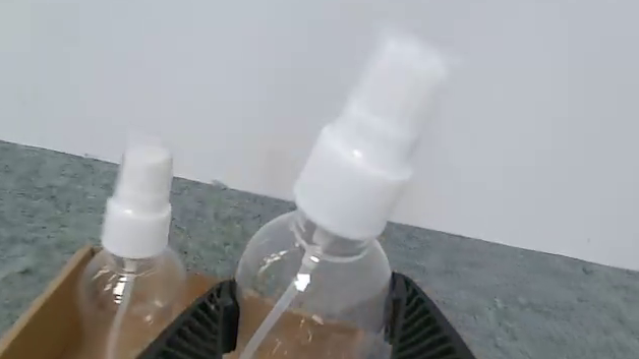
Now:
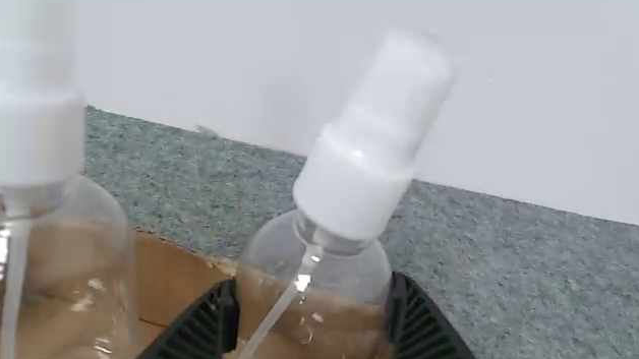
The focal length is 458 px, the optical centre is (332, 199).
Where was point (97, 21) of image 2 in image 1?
[140, 107]
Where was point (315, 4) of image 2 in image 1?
[301, 97]
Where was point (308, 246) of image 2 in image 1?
moved
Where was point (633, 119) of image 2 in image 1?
[545, 175]
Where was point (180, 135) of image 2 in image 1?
[199, 187]
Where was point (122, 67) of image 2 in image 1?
[157, 138]
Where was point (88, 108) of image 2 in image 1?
hidden
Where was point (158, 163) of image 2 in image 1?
[183, 210]
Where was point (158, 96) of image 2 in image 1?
[182, 158]
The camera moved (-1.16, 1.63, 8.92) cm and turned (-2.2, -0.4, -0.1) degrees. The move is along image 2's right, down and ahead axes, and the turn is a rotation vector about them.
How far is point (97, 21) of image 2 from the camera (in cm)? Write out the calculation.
In image 1: (140, 107)
Lens distortion: small
With the camera's turn undone = (140, 107) rotated by (2.2, 0.4, 0.1) degrees = (142, 89)
Shift in y = 89 - 21 = 68 px
Pixels from centre = 89 - 199 = -110 px
Depth = (focal length · move down - pixels from centre · move ahead) / shift = (458 · 1.63 - (-110) · 8.92) / 68 = (746.54 - (-981.2)) / 68 = 1727.74 / 68 = 25.4 cm
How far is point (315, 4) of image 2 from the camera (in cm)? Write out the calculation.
In image 1: (301, 97)
Lens distortion: small
With the camera's turn undone = (301, 97) rotated by (2.2, 0.4, 0.1) degrees = (304, 78)
Shift in y = 78 - 4 = 74 px
Pixels from centre = 78 - 199 = -121 px
Depth = (focal length · move down - pixels from centre · move ahead) / shift = (458 · 1.63 - (-121) · 8.92) / 74 = (746.54 - (-1079.32)) / 74 = 1825.86 / 74 = 24.7 cm
